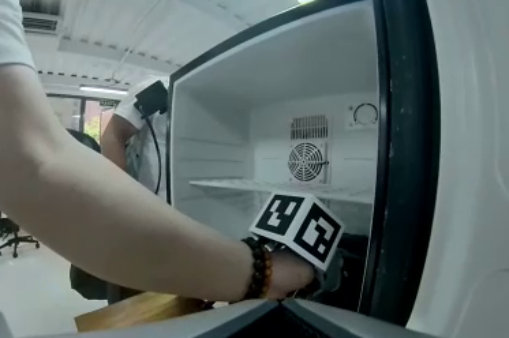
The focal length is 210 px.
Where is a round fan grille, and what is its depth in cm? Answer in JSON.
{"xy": [307, 160], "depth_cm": 41.7}
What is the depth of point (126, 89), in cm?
338.6
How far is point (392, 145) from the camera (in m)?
0.107
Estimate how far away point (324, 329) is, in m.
0.077
